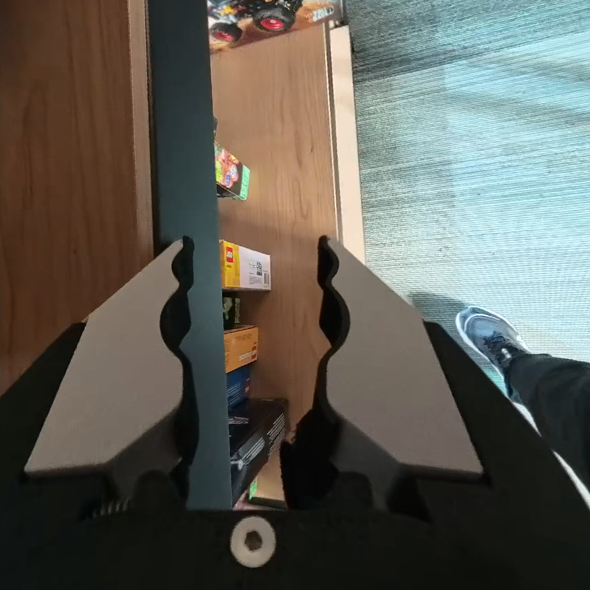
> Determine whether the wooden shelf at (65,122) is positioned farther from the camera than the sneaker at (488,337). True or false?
false
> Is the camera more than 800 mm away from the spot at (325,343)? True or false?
false
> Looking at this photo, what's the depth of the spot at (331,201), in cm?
roughly 63.2 cm
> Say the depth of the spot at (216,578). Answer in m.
roughly 0.047 m
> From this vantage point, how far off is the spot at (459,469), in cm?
roughly 6.6 cm
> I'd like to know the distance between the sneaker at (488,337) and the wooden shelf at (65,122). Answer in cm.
roughly 121.7 cm
